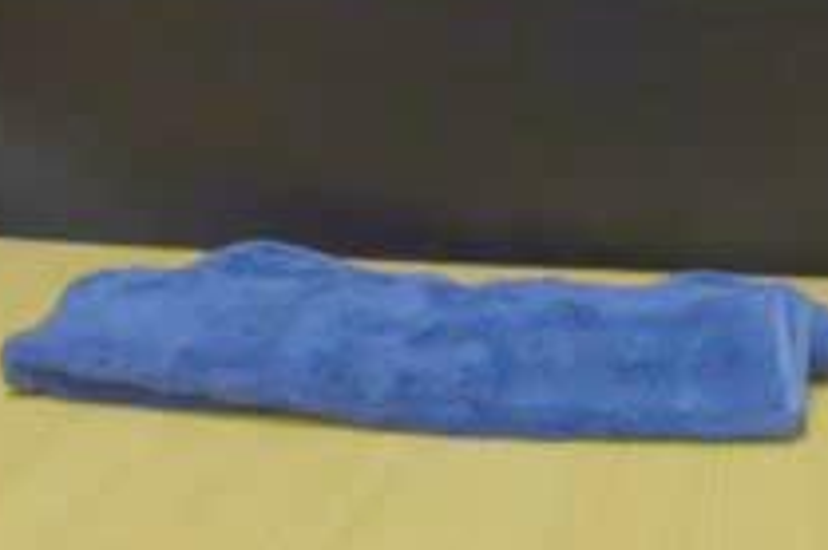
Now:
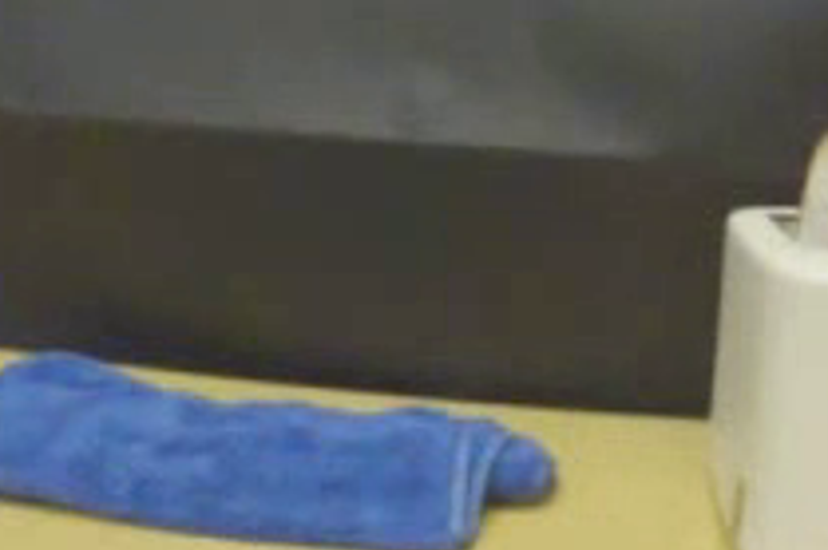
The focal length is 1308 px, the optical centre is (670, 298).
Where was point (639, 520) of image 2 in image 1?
out of view
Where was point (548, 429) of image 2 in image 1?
out of view
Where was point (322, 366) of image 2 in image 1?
[562, 246]
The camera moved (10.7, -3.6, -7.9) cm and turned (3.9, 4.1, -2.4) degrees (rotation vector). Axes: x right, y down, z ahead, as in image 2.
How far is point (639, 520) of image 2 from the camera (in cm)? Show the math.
In image 1: out of view, so can't triangulate
Depth ~ 63.3 cm
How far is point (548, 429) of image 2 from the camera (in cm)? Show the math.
In image 1: out of view, so can't triangulate
Depth ~ 77.2 cm
